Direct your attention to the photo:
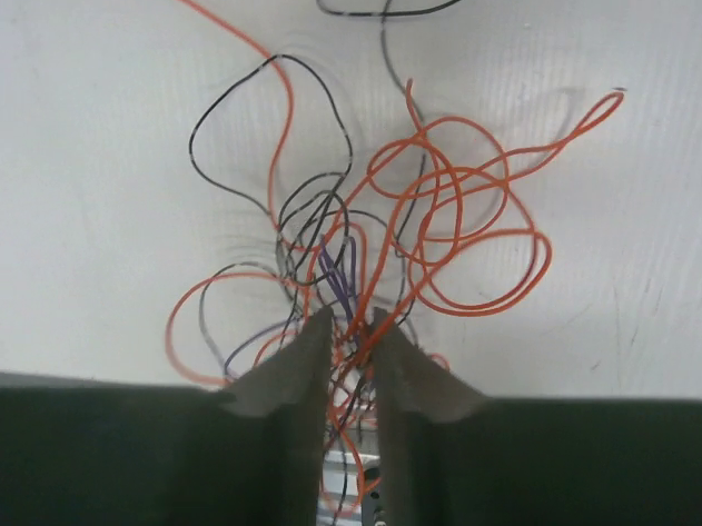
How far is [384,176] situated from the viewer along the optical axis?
226 millimetres

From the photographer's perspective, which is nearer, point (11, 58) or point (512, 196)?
point (512, 196)

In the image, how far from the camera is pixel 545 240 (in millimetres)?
223

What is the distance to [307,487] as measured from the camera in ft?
0.22

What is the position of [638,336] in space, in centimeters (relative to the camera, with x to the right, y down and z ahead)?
(15.6, 4.0, 23.3)

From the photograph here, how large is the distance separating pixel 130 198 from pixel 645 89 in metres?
0.27

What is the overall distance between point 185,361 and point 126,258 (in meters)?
0.08

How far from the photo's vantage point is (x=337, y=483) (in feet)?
1.01

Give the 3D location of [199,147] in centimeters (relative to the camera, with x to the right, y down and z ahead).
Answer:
(-8.3, -6.4, 23.8)

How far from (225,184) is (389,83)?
0.341ft

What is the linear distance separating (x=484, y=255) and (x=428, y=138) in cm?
6.8

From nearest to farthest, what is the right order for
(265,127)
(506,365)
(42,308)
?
(265,127)
(506,365)
(42,308)

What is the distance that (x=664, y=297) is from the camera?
22.2 cm

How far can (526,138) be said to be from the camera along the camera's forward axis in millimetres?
208

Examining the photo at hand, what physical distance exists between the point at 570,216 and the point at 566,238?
0.46 inches

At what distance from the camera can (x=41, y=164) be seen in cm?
25.8

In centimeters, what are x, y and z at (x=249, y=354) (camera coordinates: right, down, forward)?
(-6.6, 5.9, 28.2)

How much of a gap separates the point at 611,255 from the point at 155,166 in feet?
0.82

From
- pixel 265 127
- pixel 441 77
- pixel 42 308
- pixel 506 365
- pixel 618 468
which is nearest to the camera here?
pixel 618 468

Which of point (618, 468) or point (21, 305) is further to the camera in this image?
point (21, 305)

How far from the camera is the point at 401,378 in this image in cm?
8.4

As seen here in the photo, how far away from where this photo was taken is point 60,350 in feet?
1.02
